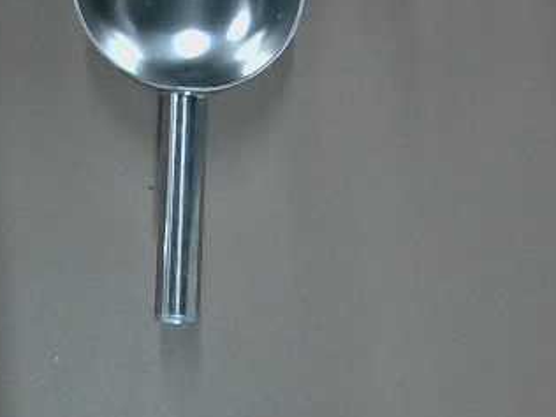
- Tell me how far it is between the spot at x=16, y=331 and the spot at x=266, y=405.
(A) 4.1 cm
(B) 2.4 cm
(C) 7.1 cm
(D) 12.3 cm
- D
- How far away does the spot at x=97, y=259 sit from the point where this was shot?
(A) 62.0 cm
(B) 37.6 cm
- B
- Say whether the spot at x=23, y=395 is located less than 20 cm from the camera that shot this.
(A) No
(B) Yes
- A
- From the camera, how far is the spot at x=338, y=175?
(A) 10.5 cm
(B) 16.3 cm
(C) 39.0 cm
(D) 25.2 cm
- C
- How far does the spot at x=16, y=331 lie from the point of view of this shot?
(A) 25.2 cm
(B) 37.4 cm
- B
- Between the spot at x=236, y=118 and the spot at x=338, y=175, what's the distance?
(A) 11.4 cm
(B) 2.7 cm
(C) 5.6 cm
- C
